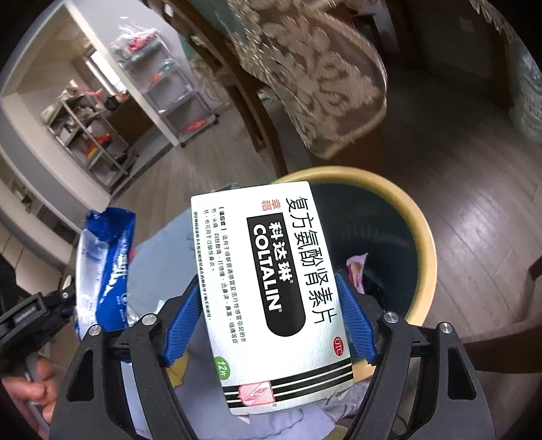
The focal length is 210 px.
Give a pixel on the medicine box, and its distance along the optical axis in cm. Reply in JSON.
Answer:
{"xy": [271, 298], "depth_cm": 9.8}

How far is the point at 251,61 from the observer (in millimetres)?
242

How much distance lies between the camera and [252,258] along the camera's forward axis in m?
0.104

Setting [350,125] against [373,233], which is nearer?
[350,125]

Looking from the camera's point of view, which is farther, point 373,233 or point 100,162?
point 100,162

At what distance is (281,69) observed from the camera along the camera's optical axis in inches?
6.72

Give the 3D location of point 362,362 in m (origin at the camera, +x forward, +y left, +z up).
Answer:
(0.131, -0.074, -0.114)

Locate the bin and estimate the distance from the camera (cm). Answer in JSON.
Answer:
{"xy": [422, 244], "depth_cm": 16.1}

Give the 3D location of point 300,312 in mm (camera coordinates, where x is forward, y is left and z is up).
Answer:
(97, -14, -45)

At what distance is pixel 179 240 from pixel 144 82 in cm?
145.2

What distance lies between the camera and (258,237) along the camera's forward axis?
0.109 metres

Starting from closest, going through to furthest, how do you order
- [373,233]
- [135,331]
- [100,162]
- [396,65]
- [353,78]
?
[135,331] → [353,78] → [373,233] → [396,65] → [100,162]

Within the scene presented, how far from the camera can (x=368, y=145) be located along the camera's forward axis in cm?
25.4

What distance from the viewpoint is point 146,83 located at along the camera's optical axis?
1043mm

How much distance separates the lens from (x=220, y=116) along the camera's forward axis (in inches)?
57.26

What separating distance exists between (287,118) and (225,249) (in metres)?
1.018

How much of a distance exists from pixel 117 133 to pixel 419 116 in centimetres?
297.4

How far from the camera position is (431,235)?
0.514 feet

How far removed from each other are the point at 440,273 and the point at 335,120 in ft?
1.308
